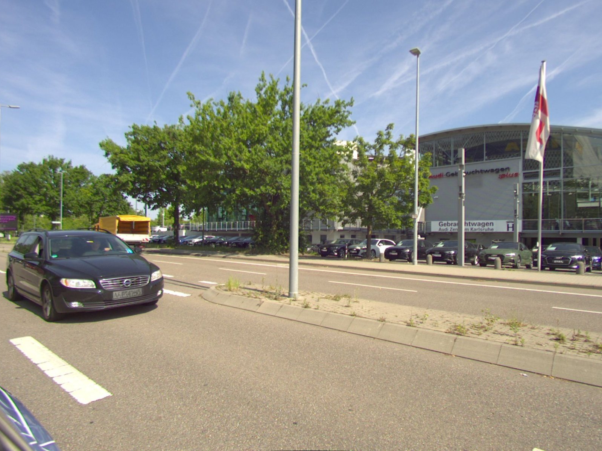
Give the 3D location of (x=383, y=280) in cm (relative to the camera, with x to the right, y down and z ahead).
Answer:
(283, 181, 1267)

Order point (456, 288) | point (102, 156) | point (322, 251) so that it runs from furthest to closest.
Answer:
point (102, 156) → point (322, 251) → point (456, 288)

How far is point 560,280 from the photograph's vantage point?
12.2 metres

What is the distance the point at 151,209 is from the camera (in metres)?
39.3

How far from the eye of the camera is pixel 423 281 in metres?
12.9

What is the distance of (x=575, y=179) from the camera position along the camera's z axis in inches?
1158

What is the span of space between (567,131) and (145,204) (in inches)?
1514

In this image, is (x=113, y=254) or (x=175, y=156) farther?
(x=175, y=156)

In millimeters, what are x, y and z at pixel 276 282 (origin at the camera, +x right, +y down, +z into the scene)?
(-726, 1678, 11484)

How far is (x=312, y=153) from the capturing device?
2283cm

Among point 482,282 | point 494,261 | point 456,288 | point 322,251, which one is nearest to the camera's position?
point 456,288

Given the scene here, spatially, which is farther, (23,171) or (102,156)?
(23,171)

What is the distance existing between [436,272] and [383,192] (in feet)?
18.3

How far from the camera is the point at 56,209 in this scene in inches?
2386

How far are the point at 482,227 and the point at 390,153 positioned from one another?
18785mm

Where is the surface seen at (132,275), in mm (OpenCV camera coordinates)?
(-3172, 921, 7205)

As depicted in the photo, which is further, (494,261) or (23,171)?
(23,171)

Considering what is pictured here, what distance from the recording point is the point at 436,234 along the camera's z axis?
37.2 m

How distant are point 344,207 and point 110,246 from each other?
15917 millimetres

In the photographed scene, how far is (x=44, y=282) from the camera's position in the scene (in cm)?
649

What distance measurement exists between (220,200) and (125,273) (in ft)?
72.2

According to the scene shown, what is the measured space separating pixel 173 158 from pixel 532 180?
3096cm

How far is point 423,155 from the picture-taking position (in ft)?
65.7
